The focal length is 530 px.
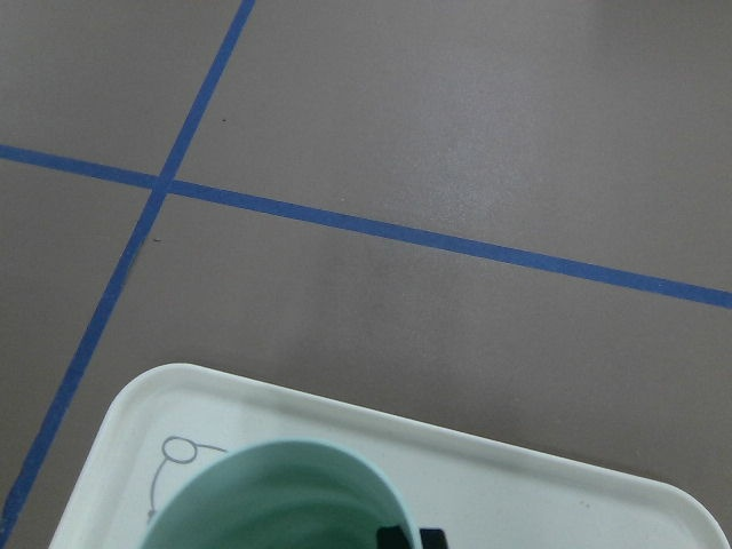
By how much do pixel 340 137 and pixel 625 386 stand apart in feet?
0.745

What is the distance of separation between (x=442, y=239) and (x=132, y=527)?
222mm

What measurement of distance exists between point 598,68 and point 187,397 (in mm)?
352

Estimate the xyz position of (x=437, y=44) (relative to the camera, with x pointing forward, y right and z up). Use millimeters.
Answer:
(386, 52, 167)

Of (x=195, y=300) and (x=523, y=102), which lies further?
(x=523, y=102)

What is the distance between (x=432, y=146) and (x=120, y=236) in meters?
0.203

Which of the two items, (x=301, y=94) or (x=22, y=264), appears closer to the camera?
(x=22, y=264)

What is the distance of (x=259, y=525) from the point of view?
0.202 m

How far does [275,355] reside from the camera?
0.288 meters

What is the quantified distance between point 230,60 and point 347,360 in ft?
0.770

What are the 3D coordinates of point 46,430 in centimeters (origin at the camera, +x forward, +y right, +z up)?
(27.0, -16.4, -8.1)

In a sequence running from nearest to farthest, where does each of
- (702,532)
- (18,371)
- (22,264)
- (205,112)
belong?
(702,532) → (18,371) → (22,264) → (205,112)

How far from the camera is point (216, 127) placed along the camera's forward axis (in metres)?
0.351

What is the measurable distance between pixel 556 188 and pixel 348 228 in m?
0.136

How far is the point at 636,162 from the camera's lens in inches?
13.62

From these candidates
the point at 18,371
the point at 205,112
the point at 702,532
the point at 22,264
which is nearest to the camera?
the point at 702,532

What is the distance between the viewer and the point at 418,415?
0.906ft

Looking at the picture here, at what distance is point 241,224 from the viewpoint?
1.053 ft

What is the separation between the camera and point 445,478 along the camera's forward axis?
0.260 meters

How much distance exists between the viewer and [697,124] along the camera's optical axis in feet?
1.183

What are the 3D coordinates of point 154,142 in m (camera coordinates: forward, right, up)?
(0.345, -0.138, 0.085)

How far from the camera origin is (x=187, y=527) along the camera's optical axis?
0.174m

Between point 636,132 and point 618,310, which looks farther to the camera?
point 636,132
